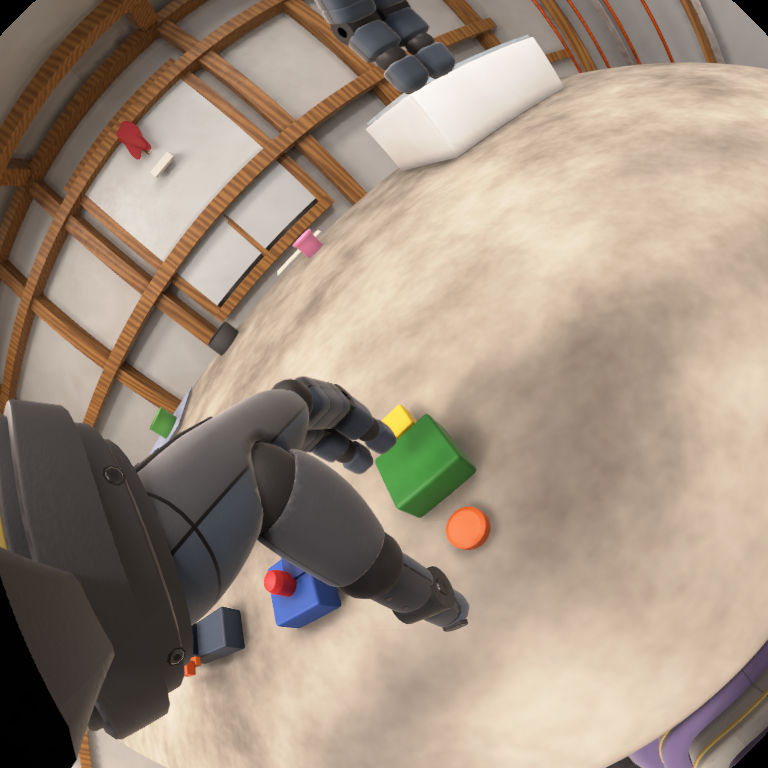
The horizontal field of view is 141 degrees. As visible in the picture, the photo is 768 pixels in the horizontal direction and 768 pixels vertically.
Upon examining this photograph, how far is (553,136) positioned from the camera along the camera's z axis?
41.8 cm

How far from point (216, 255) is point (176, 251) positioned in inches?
10.04

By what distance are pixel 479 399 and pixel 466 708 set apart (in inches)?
8.65

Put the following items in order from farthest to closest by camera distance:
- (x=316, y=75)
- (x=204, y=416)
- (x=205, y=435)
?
(x=316, y=75) → (x=204, y=416) → (x=205, y=435)

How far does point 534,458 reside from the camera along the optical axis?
180 mm

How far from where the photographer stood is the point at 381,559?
76 millimetres

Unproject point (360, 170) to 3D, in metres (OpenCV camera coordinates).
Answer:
(-0.150, -1.364, 1.672)

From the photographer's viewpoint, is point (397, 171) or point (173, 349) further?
point (173, 349)

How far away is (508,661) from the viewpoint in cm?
11.3

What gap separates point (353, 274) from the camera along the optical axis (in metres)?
0.59

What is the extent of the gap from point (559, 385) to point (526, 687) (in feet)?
0.63

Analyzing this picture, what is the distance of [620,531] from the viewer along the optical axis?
0.12 metres

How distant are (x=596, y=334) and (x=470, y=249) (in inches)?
8.94

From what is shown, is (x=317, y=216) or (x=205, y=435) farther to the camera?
(x=317, y=216)

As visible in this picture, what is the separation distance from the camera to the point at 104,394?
1.60 metres

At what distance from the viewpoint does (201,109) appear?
3.528 ft

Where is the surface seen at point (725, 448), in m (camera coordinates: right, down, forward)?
(0.187, 0.035, 0.094)

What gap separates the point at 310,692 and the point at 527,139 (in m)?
0.92

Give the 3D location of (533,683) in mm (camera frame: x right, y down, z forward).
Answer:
(79, 158, 96)

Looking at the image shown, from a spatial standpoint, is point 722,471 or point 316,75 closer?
point 722,471

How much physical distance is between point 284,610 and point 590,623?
220 mm

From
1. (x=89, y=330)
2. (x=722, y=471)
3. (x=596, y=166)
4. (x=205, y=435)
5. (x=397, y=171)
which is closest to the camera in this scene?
(x=205, y=435)

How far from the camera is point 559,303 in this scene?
23.0cm
